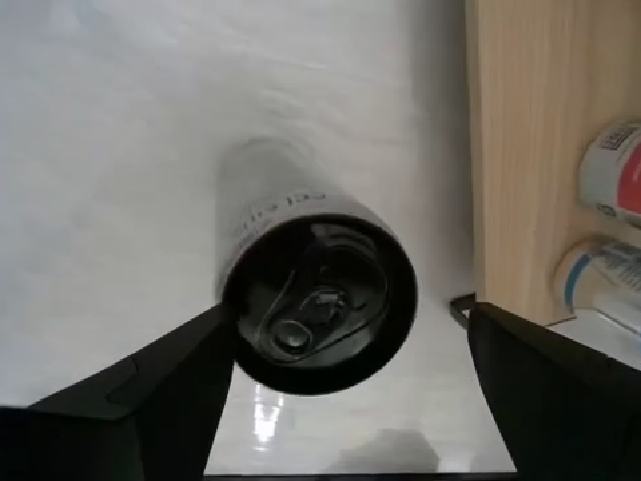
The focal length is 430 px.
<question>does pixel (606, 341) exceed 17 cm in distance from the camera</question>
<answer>yes</answer>
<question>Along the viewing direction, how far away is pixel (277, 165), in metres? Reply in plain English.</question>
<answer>Measured from the camera, pixel (277, 165) is 0.255 m away.</answer>
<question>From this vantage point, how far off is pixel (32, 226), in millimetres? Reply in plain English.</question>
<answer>Pixel (32, 226) has a depth from the camera of 239 mm.</answer>
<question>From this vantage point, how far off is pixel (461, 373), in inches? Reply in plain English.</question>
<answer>Measured from the camera, pixel (461, 373) is 13.6 in away.</answer>
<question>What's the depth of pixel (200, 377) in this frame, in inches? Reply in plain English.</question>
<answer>Pixel (200, 377) is at a depth of 3.1 in.</answer>
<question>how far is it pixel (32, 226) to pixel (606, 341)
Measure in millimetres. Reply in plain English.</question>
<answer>Pixel (32, 226) and pixel (606, 341) sit about 336 mm from each other.</answer>
